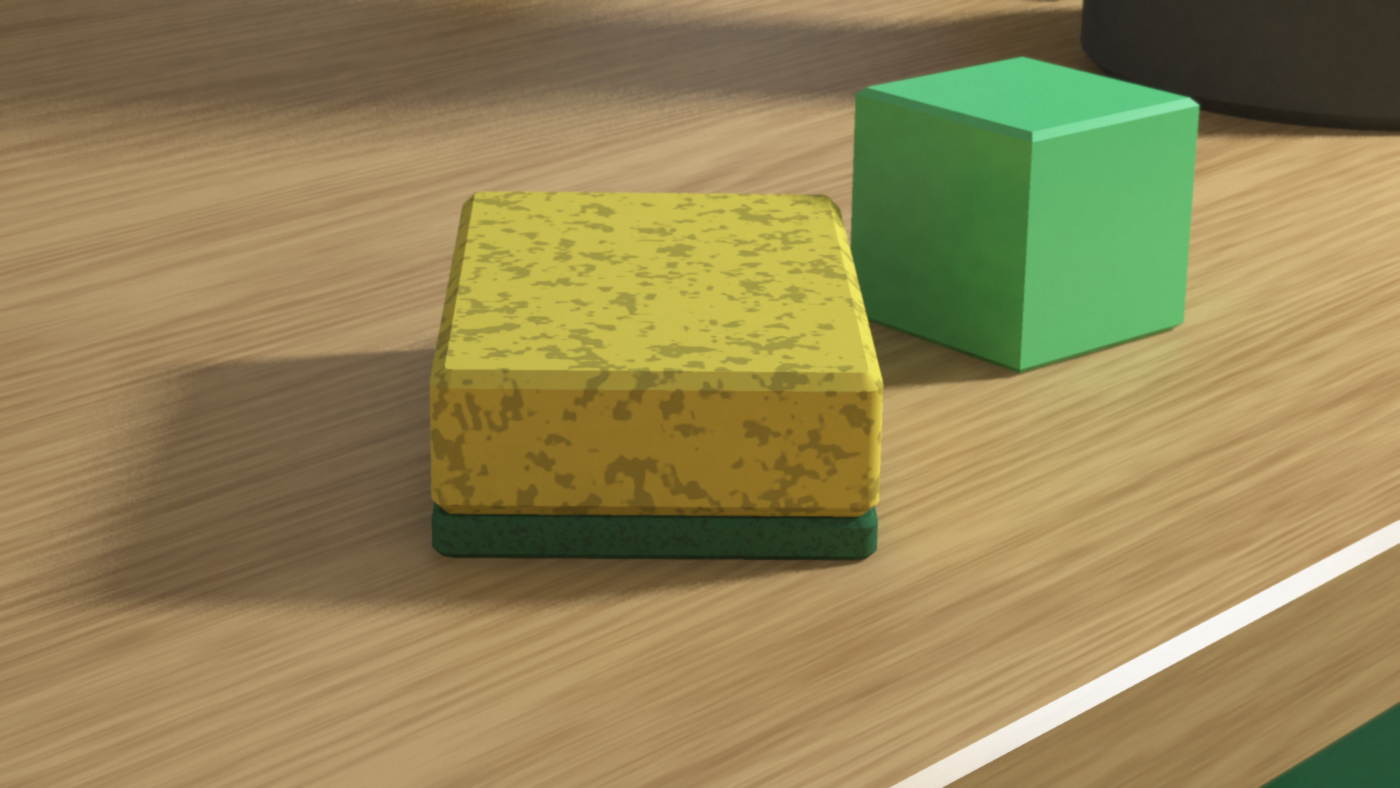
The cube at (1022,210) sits forty-eight centimetres from the camera.
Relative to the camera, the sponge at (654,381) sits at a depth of forty centimetres.
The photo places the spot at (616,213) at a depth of forty-eight centimetres.
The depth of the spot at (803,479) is forty-one centimetres.
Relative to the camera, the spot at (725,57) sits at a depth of seventy centimetres.
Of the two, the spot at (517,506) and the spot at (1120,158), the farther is the spot at (1120,158).
